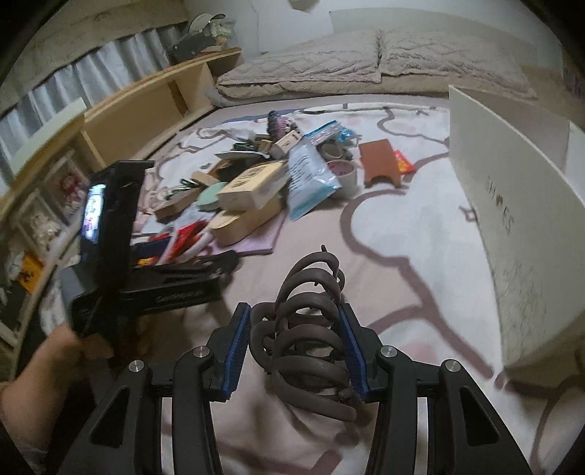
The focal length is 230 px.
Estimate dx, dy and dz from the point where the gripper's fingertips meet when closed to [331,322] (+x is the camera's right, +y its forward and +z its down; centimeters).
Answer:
(1.7, -2.5, -0.2)

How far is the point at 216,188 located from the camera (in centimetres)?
28.4

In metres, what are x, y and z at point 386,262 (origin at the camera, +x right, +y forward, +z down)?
(0.076, 0.176, 0.009)

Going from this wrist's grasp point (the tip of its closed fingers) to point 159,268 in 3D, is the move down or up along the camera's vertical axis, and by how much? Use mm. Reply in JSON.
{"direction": "up", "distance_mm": 23}

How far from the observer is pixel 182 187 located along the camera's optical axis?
0.36 meters

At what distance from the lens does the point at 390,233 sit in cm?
19.5

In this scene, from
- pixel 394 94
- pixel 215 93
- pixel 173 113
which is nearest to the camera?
pixel 394 94

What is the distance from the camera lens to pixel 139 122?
76.4 centimetres

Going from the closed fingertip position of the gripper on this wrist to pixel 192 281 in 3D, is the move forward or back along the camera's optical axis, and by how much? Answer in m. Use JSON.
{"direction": "forward", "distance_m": 0.019}

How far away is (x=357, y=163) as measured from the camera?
11.42 inches

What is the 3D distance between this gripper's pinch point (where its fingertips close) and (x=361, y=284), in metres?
0.07

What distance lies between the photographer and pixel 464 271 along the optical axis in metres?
0.15

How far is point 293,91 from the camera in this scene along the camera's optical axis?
2.356 ft

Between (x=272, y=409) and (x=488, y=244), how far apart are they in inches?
8.76

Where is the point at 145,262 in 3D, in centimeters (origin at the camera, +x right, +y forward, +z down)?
(-16.2, 20.7, 1.2)

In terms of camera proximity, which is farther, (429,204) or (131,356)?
(429,204)

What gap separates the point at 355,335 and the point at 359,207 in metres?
0.17

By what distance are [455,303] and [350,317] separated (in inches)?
4.00

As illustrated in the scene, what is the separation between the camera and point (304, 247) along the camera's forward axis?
0.21 metres

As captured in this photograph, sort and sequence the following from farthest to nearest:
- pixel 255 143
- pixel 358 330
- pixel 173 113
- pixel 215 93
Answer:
pixel 173 113 → pixel 215 93 → pixel 255 143 → pixel 358 330

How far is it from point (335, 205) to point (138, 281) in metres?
0.20

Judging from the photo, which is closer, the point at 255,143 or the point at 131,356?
the point at 131,356

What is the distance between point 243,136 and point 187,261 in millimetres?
383

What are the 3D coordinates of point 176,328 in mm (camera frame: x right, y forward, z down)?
(-110, 182, 72)

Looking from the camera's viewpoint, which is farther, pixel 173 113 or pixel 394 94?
pixel 173 113

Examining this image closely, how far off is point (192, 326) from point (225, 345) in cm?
12.0

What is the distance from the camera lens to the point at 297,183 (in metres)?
0.25
